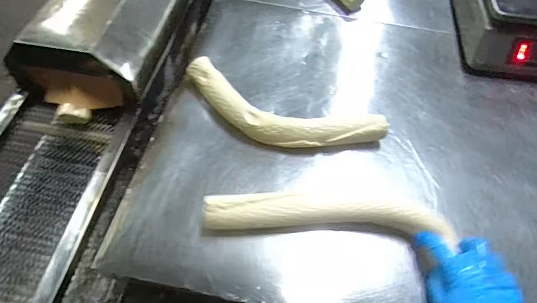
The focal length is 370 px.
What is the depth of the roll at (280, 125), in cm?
60.2
